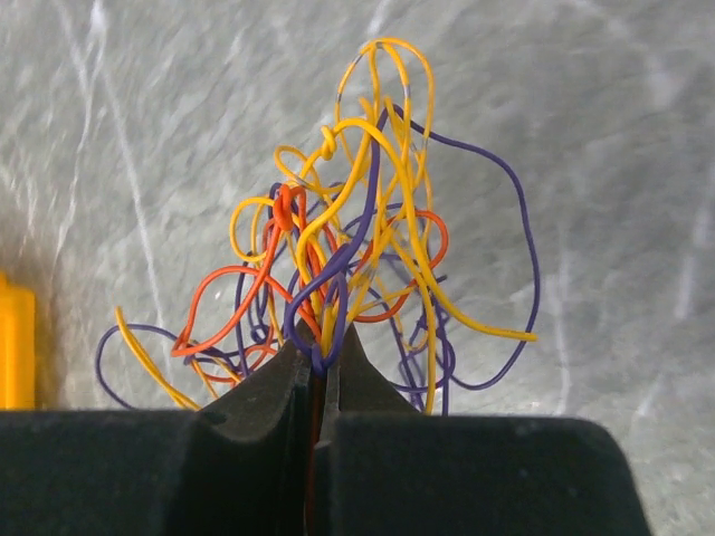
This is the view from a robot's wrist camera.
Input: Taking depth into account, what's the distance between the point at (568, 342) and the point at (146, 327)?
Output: 24.5 centimetres.
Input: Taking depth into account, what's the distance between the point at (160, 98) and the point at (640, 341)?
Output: 27.3 centimetres.
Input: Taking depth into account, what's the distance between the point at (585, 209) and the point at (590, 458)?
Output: 18.8 centimetres.
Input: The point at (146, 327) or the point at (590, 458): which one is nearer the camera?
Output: The point at (590, 458).
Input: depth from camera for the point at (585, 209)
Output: 19.9 centimetres.
